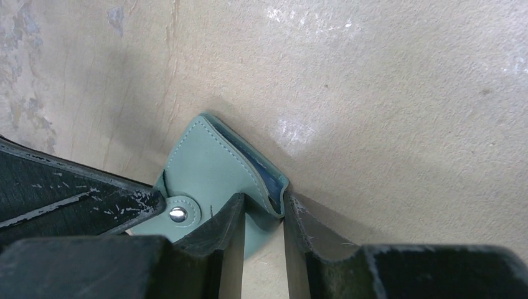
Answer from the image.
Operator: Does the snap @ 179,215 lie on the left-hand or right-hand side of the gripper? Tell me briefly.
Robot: My answer: left.
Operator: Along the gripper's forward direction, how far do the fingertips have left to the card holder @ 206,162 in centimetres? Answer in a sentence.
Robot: It's 1.7 cm.
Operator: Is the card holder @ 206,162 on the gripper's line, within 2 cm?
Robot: No
